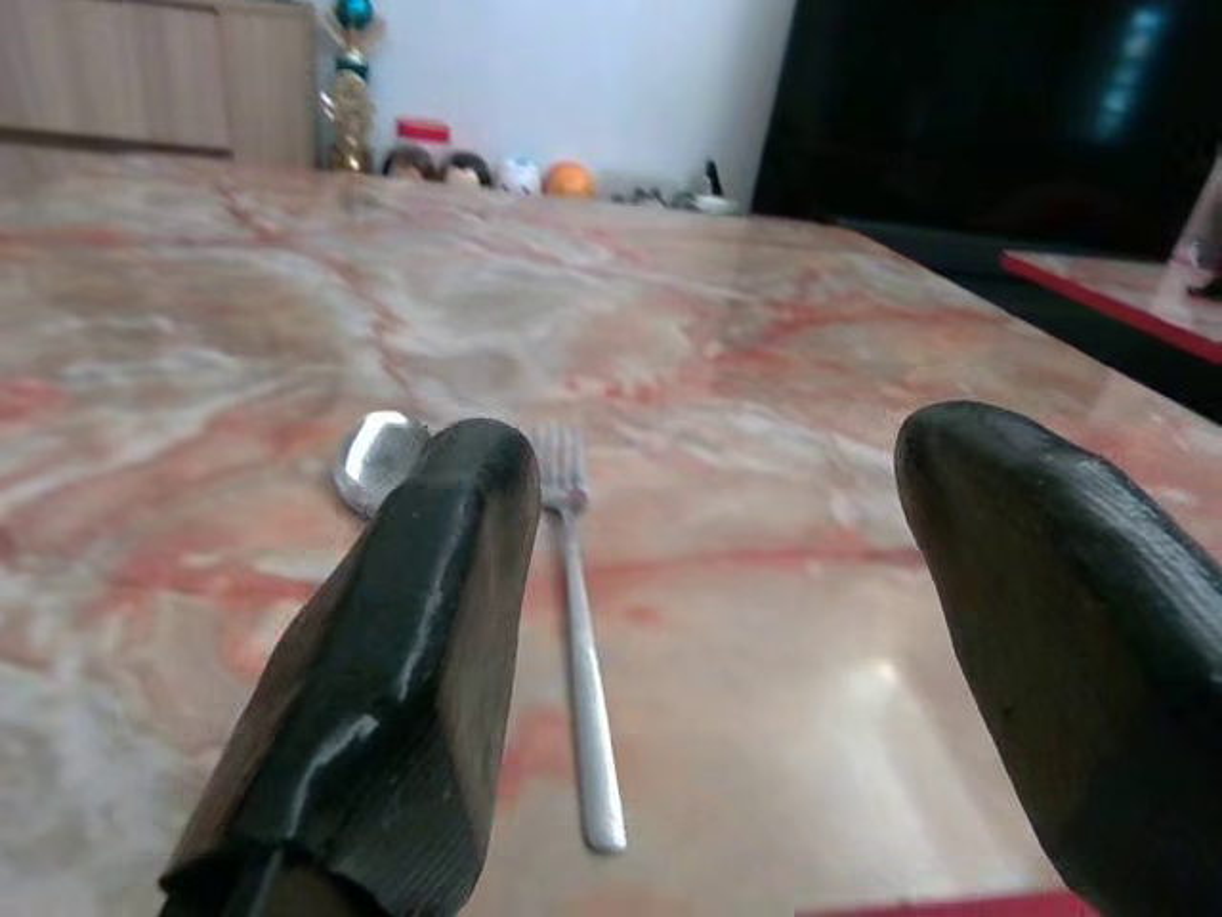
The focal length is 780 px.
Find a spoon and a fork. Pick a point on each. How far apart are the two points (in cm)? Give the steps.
Spoon: pixel (379, 457), depth ≈ 30.0 cm
Fork: pixel (558, 444), depth ≈ 35.7 cm
Gap in the image plane ≈ 6.6 cm
Depth gap = 35.7 − 30.0 = 5.7 cm
Straight-line distance = √(gap in the image plane² + depth gap²) = √(6.6² + 5.7²) = 8.7 cm
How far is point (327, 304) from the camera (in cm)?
48.9
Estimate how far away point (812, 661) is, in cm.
25.0
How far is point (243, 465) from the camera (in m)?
0.31
